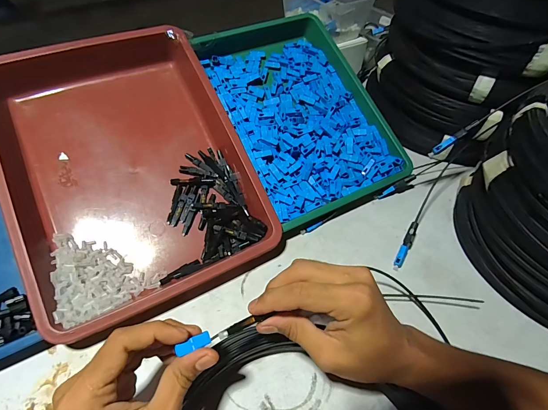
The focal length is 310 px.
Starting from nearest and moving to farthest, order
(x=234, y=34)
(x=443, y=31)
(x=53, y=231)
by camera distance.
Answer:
1. (x=53, y=231)
2. (x=443, y=31)
3. (x=234, y=34)

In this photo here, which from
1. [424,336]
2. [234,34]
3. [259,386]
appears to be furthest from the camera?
[234,34]

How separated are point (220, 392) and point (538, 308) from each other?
0.332 meters

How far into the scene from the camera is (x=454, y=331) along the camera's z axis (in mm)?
337

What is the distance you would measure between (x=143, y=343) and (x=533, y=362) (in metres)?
0.366

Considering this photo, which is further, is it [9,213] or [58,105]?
[58,105]

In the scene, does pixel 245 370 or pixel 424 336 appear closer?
pixel 424 336

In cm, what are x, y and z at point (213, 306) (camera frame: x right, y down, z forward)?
(-7.0, 11.6, 35.1)

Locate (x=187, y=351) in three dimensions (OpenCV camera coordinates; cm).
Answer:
(-6.2, 10.4, 21.7)

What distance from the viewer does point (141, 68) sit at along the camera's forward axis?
0.457 meters

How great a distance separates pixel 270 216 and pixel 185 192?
0.119 meters

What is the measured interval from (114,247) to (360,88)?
16.36 inches

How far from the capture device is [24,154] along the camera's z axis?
372 millimetres

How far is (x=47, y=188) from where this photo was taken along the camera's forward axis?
367 millimetres

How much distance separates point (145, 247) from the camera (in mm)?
379

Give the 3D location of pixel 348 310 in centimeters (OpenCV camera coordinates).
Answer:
(5.2, 7.3, 21.8)

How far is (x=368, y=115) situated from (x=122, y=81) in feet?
1.219

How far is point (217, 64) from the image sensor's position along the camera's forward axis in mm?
476

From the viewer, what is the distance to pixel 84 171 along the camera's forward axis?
0.389 metres

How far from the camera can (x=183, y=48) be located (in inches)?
16.86

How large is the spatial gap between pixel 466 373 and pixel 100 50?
0.545 metres

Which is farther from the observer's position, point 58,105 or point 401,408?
point 58,105

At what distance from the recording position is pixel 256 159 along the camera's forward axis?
1.388ft
